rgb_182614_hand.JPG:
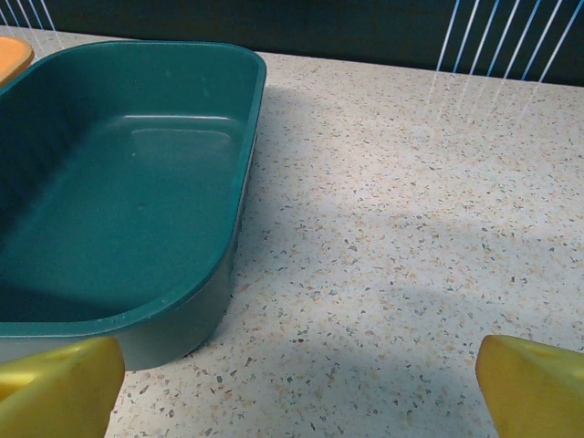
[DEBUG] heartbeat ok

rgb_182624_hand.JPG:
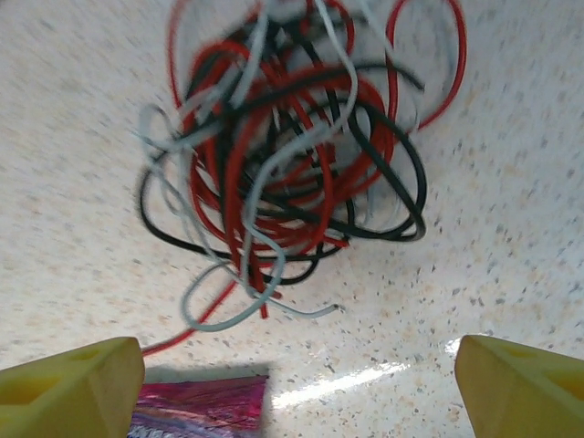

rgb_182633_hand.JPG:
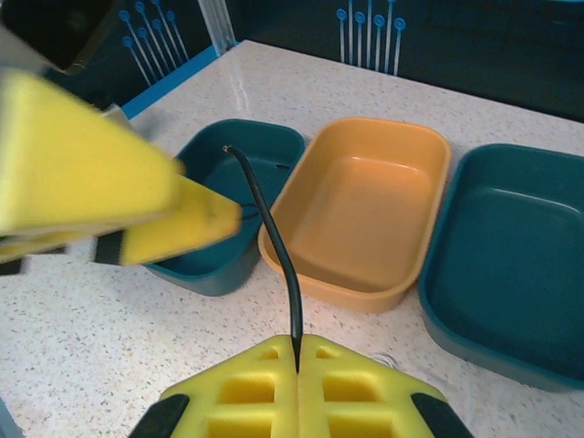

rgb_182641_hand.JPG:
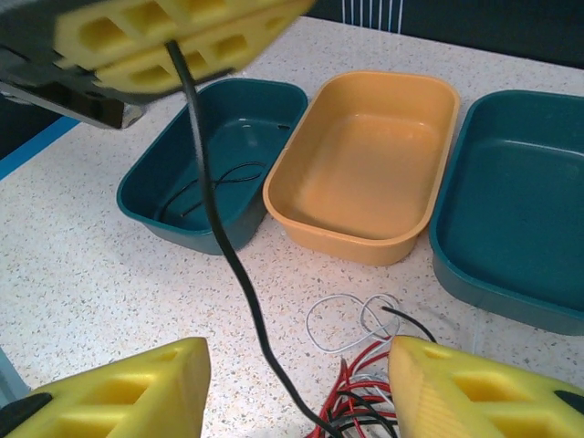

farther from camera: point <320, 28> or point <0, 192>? Point <320, 28>
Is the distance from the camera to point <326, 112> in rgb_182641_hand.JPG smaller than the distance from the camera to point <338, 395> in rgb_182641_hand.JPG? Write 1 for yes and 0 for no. 0
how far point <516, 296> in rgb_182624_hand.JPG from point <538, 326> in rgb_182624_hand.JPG 0.016 metres
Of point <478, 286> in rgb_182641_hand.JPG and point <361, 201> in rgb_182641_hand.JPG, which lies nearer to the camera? Point <478, 286> in rgb_182641_hand.JPG
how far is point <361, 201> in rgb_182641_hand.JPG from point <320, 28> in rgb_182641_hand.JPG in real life 0.414 metres
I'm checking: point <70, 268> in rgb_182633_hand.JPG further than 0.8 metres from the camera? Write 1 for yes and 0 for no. 0
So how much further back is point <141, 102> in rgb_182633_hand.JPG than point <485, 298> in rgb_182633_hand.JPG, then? 0.365 metres
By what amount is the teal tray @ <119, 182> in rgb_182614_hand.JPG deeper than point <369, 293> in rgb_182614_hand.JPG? 0.057 metres
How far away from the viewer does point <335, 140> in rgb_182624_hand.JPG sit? 0.173 metres
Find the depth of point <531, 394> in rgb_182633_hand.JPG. 0.302 metres
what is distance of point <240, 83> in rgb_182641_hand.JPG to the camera 0.485 metres
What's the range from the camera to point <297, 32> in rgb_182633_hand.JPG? 0.700 metres
